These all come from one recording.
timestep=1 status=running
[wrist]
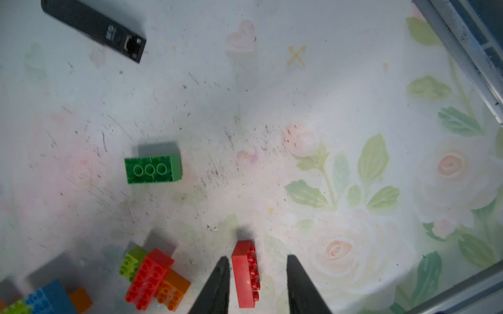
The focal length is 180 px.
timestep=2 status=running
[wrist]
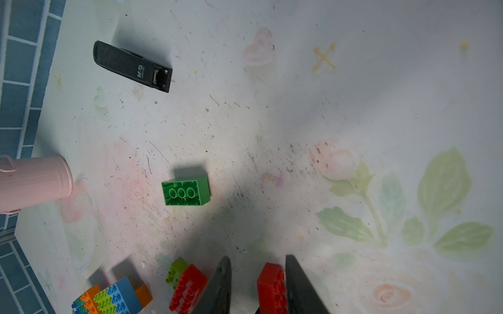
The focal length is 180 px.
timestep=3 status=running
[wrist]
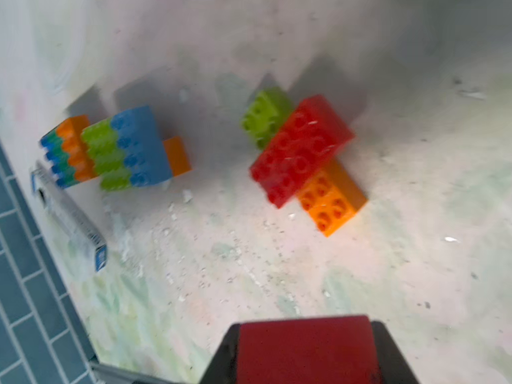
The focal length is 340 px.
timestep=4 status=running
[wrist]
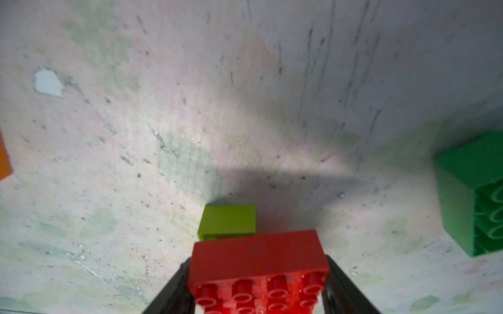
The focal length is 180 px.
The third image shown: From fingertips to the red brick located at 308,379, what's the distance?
About 2.3 centimeters from the red brick located at 308,379.

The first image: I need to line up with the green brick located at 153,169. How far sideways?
For the green brick located at 153,169: 13.4 centimeters left.

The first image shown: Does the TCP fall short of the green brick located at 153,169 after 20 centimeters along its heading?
Nope

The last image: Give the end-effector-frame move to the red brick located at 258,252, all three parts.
That's 0.2 centimeters right, 1.8 centimeters up and 0.8 centimeters back.

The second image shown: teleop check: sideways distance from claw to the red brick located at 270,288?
Approximately 1.7 centimeters right.

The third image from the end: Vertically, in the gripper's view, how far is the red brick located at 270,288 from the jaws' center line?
Moving 11.3 centimeters down aligns it.

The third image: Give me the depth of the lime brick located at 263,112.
The depth is 22.4 centimeters.

